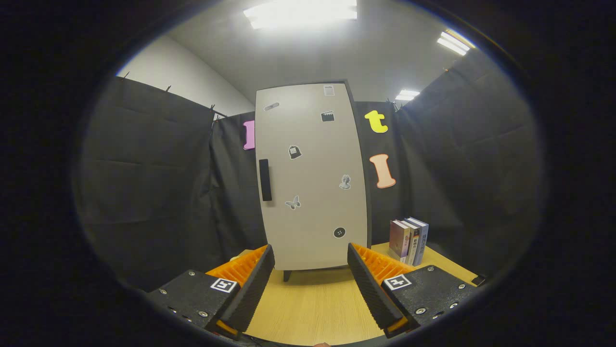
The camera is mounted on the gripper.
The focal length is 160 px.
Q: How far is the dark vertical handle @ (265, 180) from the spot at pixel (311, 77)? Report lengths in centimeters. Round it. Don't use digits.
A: two hundred sixty-six centimetres
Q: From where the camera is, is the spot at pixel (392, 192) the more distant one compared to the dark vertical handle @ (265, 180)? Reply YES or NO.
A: YES
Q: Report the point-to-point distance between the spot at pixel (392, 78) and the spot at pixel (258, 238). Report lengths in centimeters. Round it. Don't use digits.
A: three hundred forty-one centimetres
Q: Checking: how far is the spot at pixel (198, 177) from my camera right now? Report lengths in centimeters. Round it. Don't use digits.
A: ninety-nine centimetres
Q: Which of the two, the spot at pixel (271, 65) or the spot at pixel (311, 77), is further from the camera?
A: the spot at pixel (311, 77)
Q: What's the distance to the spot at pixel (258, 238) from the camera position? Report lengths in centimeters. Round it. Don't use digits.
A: one hundred one centimetres
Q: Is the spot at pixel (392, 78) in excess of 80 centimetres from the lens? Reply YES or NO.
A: YES
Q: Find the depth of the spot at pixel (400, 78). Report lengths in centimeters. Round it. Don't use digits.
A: two hundred one centimetres
